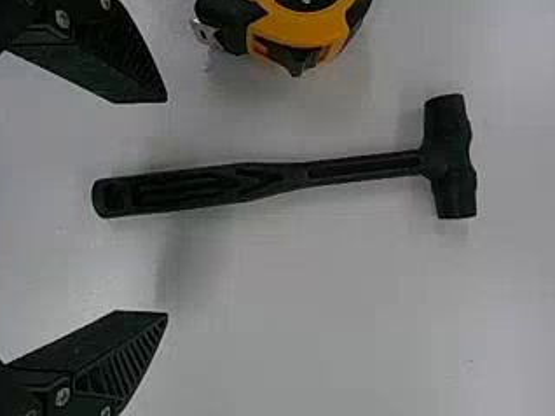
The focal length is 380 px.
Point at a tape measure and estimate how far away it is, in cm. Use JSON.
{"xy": [294, 30], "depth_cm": 17.6}
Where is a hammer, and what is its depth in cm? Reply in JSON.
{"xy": [245, 182], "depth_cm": 19.6}
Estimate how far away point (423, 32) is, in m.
0.230
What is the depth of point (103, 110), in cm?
20.0
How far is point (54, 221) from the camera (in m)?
0.196
